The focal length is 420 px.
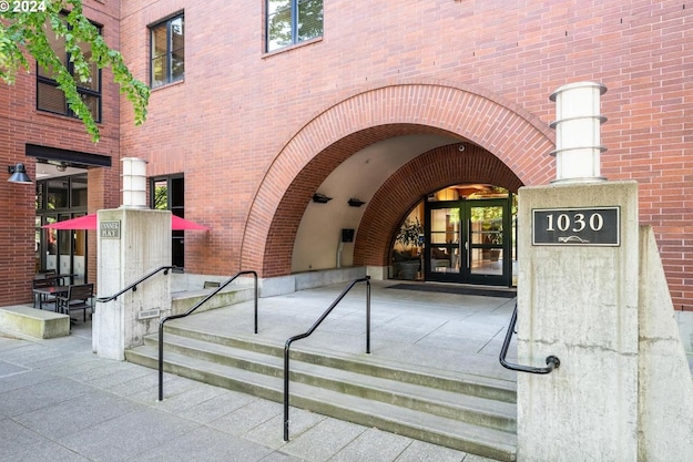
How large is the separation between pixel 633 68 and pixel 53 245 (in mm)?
15544

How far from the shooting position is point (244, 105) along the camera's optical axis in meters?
8.44

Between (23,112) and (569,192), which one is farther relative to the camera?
(23,112)

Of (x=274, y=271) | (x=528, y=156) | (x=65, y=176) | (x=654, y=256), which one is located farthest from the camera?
(x=65, y=176)

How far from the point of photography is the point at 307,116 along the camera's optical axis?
297 inches

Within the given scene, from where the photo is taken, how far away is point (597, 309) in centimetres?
295

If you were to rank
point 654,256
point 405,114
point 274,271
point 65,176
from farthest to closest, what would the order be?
1. point 65,176
2. point 274,271
3. point 405,114
4. point 654,256

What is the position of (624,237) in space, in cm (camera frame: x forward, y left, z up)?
(286, -188, -5)

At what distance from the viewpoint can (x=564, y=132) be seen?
3159 mm

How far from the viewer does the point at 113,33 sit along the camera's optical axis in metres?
10.6

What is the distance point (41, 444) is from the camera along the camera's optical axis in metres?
3.54

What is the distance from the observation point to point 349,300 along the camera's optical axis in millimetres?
7965

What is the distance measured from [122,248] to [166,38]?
6342 mm

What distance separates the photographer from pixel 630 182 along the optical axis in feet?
9.21

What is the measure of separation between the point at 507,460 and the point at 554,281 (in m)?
1.40

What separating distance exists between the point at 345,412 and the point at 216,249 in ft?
18.8

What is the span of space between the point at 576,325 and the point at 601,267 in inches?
17.7

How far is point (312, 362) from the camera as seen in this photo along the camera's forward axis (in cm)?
474

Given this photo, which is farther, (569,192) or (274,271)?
(274,271)

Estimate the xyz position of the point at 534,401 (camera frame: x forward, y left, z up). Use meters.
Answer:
(3.13, -1.40, -1.27)

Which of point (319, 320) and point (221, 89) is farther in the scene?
point (221, 89)

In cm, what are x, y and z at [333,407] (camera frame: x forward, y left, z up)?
(397, 12, -166)

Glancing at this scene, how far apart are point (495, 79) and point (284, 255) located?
505cm
